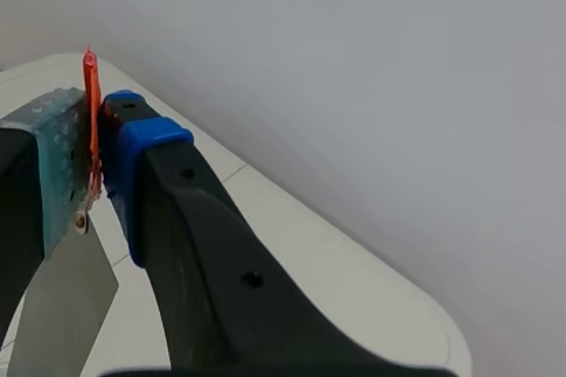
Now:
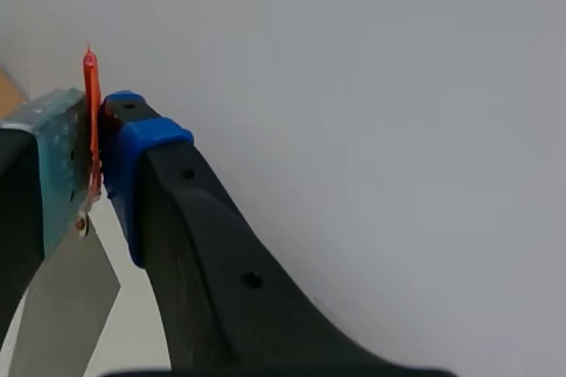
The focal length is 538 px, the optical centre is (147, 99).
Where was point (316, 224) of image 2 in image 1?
[244, 96]
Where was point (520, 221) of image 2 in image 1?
[411, 49]
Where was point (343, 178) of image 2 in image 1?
[261, 46]
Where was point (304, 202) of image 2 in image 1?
[231, 78]
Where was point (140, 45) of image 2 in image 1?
out of view
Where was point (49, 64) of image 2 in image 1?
out of view
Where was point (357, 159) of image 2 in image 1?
[270, 25]
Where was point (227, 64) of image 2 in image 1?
out of view
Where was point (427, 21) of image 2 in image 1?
out of view
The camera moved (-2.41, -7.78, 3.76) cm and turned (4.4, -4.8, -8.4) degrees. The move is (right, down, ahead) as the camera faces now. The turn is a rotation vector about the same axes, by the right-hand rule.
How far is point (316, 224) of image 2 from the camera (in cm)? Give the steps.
Match in image 1: (244, 96)
Lens distortion: small
Without the rotation = (244, 96) rotated by (-4.4, 4.8, 8.4) degrees = (288, 155)
Disparity in y = 155 - 224 = -69 px
Pixels from centre = 155 - 99 = 56 px
Depth = (focal length * move down - pixels from centre * move ahead) / disparity = (538 * (-7.78) - 56 * 3.76) / (-69) = (-4185.64 - 210.56) / (-69) = -4396.2 / (-69) = 63.7 cm
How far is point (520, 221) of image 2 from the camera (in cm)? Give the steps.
Match in image 1: (411, 49)
Lens distortion: too large to triangulate
Depth by eye ~ 47.7 cm
